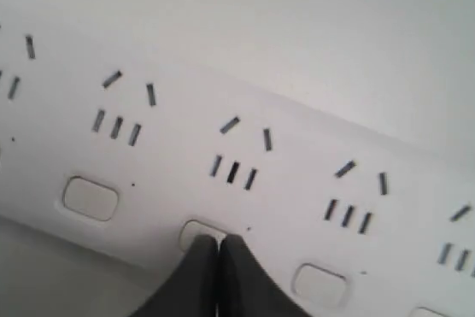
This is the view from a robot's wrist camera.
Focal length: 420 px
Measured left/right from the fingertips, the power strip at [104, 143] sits 3.7 cm to the left.
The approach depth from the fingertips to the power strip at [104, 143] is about 3.3 cm.
